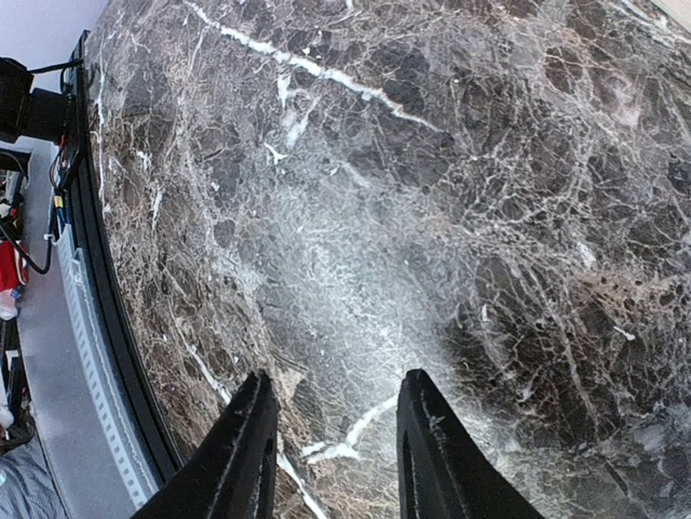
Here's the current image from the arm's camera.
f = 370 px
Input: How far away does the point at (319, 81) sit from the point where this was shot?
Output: 162mm
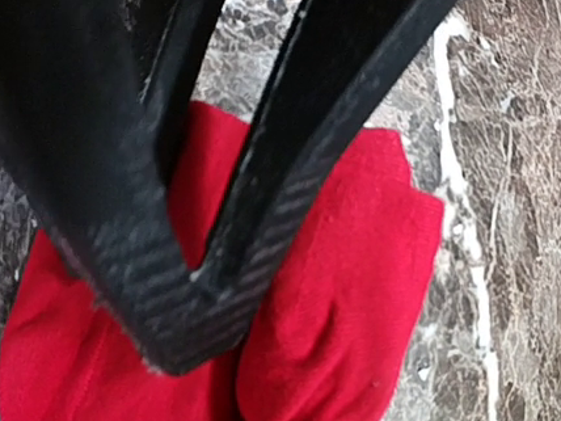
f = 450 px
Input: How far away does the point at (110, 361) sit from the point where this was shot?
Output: 79mm
